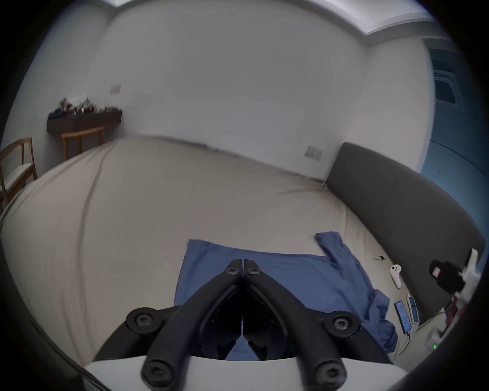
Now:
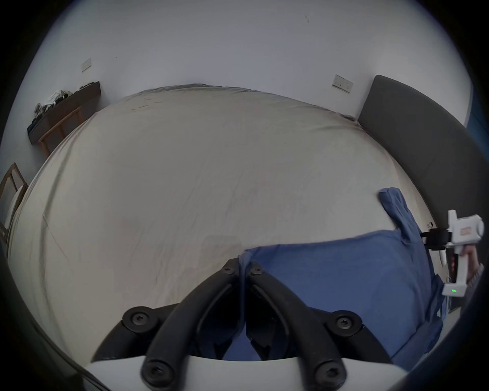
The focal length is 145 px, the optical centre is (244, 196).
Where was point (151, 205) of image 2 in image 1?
[177, 222]
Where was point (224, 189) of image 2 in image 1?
[215, 222]
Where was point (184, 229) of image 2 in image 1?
[195, 236]
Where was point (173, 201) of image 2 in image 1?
[189, 223]
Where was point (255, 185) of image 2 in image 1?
[231, 223]
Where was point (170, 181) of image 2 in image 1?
[187, 213]
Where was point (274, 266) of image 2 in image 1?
[236, 255]
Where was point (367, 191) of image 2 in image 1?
[306, 233]
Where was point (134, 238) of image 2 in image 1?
[167, 235]
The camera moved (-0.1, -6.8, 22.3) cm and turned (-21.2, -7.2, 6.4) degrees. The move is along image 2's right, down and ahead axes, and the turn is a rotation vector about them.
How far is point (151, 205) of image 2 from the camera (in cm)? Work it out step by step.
In image 1: (177, 222)
Lens distortion: too large to triangulate
Depth by eye ≈ 19.3 cm
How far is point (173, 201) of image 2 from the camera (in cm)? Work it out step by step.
In image 1: (189, 223)
Lens distortion: too large to triangulate
Depth by eye ≈ 20.3 cm
